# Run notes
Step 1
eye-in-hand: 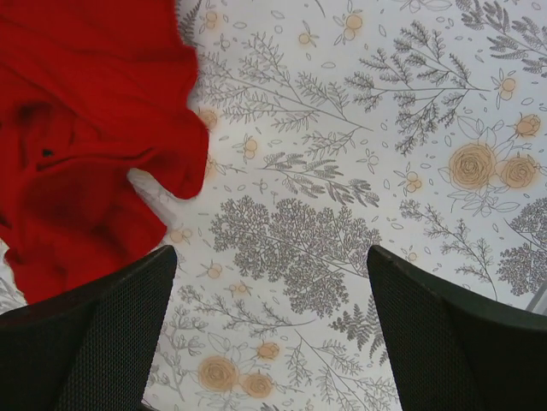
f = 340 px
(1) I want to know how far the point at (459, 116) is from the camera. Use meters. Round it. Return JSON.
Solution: {"estimate_m": 0.28}
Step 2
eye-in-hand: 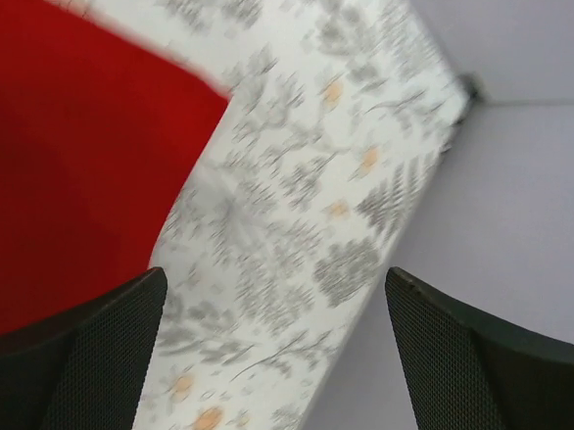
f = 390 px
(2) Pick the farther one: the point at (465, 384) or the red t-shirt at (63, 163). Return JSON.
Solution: {"estimate": "red t-shirt at (63, 163)"}
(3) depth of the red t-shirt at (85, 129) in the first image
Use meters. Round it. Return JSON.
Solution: {"estimate_m": 0.29}
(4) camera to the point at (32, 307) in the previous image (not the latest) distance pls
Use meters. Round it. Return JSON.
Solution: {"estimate_m": 0.08}
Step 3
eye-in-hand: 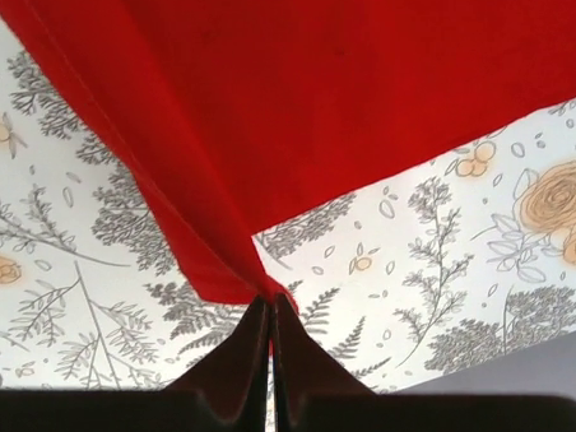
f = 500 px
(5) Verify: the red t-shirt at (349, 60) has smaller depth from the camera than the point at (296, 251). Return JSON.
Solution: {"estimate": true}
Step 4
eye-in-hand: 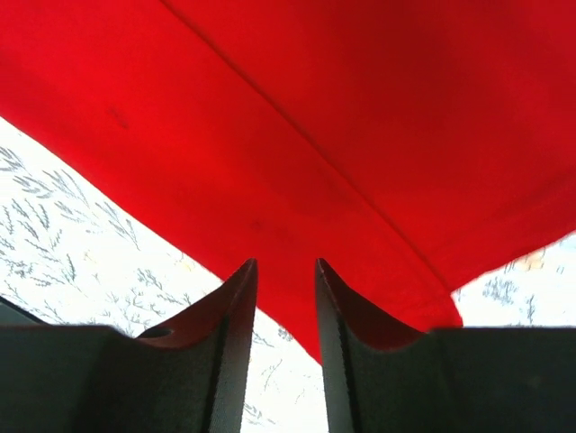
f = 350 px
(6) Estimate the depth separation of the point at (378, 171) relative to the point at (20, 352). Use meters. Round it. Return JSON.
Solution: {"estimate_m": 0.13}
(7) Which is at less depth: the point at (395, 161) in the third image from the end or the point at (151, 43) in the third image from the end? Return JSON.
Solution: {"estimate": "point at (151, 43) in the third image from the end"}
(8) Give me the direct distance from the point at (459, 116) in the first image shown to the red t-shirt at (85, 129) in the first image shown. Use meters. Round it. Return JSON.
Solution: {"estimate_m": 0.32}
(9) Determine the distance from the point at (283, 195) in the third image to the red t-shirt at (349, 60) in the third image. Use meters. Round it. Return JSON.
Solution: {"estimate_m": 0.06}
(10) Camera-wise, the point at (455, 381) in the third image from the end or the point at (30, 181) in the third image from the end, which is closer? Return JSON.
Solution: {"estimate": "point at (455, 381) in the third image from the end"}
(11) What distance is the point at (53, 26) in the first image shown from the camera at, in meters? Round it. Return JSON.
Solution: {"estimate_m": 0.27}
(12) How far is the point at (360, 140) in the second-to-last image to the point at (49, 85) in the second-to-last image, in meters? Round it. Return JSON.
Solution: {"estimate_m": 0.11}
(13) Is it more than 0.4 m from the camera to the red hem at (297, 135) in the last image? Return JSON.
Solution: {"estimate": false}
